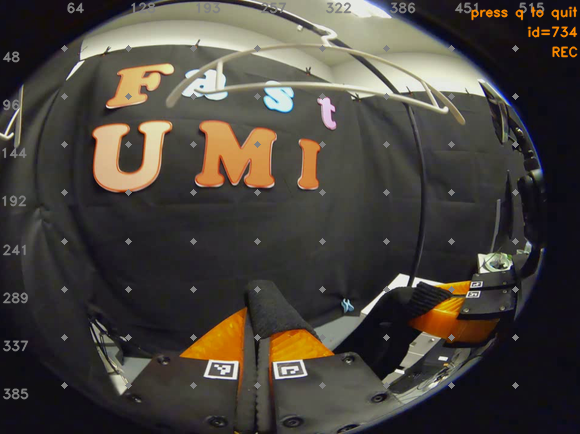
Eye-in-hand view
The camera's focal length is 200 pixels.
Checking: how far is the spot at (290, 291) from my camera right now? 964 mm
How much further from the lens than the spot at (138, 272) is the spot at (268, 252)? 293 mm
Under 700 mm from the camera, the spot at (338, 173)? No
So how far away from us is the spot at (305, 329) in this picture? 97 mm
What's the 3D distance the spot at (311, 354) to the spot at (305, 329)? 25 mm
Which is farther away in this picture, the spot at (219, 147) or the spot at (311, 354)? The spot at (219, 147)
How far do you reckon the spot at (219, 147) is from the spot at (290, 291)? 854 mm
